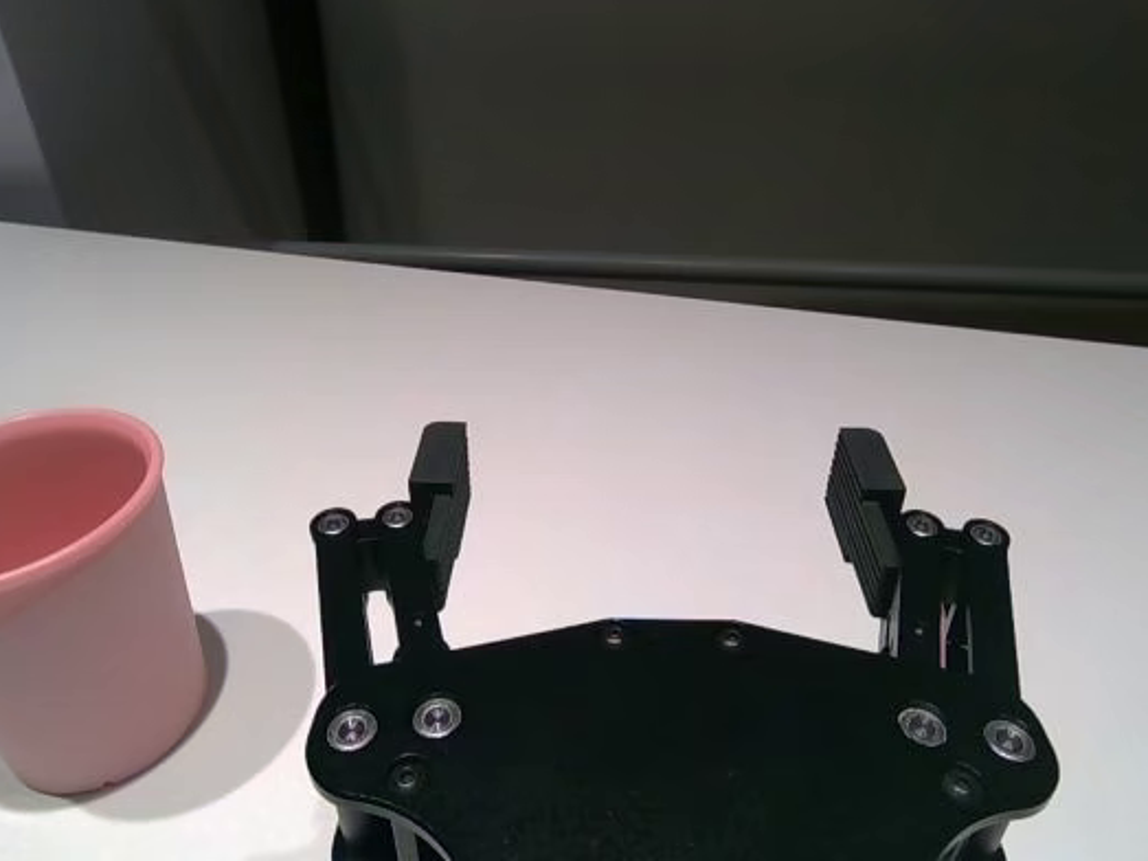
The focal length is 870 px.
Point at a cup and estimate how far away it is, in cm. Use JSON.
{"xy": [38, 587], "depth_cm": 18.8}
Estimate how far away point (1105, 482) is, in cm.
33.7
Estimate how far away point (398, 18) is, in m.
0.875
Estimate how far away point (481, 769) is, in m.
0.098
